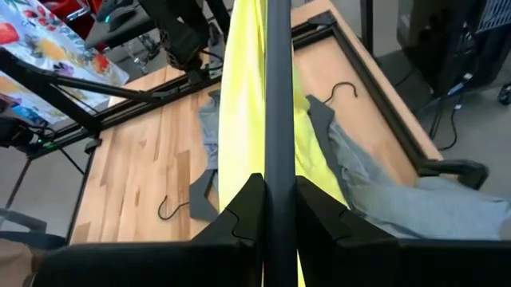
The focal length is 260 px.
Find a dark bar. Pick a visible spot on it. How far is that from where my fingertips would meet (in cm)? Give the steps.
Where the fingertips would meet: at (278, 187), depth ~ 10.9 cm
Dark bar: at (281, 274), depth ~ 8.2 cm
Ahead = object depth - fingertip depth = 8.2 - 10.9 = -2.7 cm
Right of the fingertips ~ -0.2 cm
Down from the fingertips ~ 2.4 cm
Total distance = sqrt(ahead**2 + right**2 + down**2) = sqrt((-2.7)**2 + (-0.2)**2 + 2.4**2) = 3.6 cm
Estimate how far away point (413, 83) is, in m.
1.232
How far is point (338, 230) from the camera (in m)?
0.063
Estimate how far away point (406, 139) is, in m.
0.420
